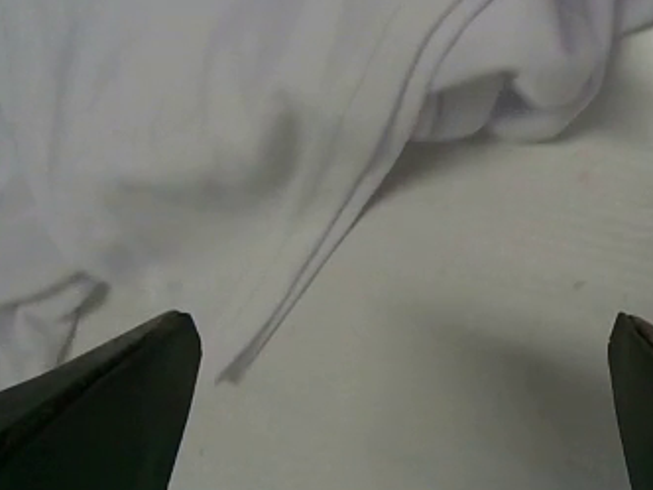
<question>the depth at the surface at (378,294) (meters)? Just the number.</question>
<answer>0.257</answer>
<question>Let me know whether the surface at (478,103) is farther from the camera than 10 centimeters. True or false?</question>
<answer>true</answer>
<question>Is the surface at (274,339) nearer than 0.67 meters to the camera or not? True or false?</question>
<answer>true</answer>
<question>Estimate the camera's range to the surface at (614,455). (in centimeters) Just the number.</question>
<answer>21.8</answer>
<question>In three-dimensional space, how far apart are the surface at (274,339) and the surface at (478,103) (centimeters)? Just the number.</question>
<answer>12.1</answer>
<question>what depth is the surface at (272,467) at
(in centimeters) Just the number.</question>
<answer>29.6</answer>
